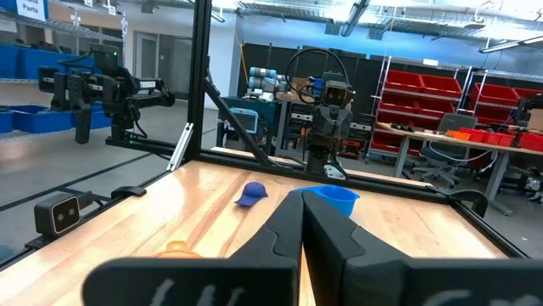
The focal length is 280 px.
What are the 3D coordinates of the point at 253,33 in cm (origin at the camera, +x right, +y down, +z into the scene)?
(-36.5, -227.6, 513.0)

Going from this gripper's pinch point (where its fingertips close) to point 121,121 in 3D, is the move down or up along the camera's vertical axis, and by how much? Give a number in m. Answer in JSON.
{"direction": "up", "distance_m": 0.120}

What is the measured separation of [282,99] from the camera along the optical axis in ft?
9.211

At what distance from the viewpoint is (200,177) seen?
0.678m

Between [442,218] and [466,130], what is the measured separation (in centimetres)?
309.5

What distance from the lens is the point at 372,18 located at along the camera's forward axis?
4.705 m

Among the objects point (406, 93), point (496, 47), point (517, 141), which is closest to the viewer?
point (517, 141)

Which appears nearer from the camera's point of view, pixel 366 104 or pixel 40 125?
pixel 40 125

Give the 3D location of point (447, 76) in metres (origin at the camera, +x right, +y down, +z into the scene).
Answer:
(2.543, -1.137, 3.959)

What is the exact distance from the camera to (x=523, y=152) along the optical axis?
2842mm

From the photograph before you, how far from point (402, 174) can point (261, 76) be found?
7.452ft

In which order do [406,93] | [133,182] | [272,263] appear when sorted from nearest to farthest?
1. [272,263]
2. [133,182]
3. [406,93]

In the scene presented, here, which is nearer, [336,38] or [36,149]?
[36,149]

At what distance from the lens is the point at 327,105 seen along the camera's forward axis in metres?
0.608

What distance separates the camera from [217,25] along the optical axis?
5055mm

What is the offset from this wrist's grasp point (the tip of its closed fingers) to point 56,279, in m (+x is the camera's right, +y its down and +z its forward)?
(-0.261, 0.125, 0.205)

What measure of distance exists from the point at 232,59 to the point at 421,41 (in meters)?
3.364

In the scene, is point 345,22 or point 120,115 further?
point 345,22

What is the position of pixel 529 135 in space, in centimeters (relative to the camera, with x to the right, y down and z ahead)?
(270.9, -20.7, 286.6)

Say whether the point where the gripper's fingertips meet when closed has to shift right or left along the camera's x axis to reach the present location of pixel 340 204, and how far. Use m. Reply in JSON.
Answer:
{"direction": "right", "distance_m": 0.124}

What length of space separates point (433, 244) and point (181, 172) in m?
0.576

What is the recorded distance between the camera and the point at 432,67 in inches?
155.84

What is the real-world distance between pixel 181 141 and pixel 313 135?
354 mm

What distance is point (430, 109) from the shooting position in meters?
3.920

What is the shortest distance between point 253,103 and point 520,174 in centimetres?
372.7

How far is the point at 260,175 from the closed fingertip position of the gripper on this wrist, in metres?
0.644

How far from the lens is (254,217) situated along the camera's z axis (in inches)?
20.49
